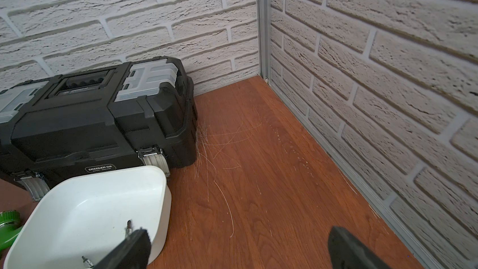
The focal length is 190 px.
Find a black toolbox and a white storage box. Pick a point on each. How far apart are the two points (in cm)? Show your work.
Black toolbox: pixel (60, 127), depth: about 33.2 cm
White storage box: pixel (76, 224), depth: about 38.0 cm
Difference in the image plane: about 18.0 cm
Depth difference = 38.0 - 33.2 = 4.8 cm
Total distance = sqrt(difference in the image plane^2 + depth difference^2) = sqrt(18.0^2 + 4.8^2) = 18.6 cm
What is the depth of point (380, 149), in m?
0.345
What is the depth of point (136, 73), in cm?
40.0
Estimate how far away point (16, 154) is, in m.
0.345
